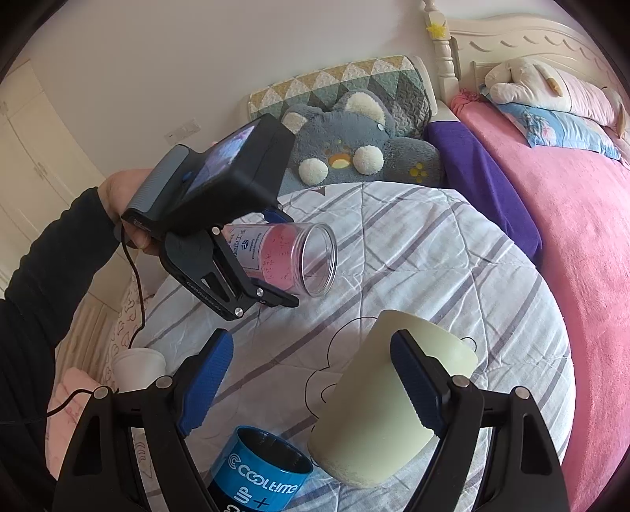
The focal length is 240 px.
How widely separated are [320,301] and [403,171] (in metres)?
0.567

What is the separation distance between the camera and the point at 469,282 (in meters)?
0.184

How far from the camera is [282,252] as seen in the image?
0.203 meters

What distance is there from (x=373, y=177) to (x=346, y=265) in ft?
1.783

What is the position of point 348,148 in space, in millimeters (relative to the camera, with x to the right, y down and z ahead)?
(115, -370, 669)

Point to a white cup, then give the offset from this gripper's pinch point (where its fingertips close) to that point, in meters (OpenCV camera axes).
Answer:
[138,368], offset (-0.183, 0.068, 0.064)

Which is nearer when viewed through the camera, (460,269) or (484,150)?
(460,269)

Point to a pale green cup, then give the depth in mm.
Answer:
(390, 406), 106 mm

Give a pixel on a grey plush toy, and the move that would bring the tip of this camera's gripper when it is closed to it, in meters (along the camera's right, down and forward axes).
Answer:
[354, 150], offset (0.134, -0.399, 0.537)

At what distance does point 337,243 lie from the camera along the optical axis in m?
0.266

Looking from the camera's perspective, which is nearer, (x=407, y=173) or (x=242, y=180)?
(x=242, y=180)

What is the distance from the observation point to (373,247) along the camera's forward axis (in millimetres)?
246

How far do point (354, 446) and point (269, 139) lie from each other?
18.1 cm

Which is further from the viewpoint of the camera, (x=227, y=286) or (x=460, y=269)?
(x=460, y=269)

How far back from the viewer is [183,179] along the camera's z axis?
0.142 metres

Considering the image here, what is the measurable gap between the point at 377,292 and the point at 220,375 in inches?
6.28

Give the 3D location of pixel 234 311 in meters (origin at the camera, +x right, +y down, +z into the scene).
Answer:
(-0.057, 0.031, 0.173)

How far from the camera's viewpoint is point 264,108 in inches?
30.20

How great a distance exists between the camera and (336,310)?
221 mm

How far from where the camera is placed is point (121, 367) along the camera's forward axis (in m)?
0.187
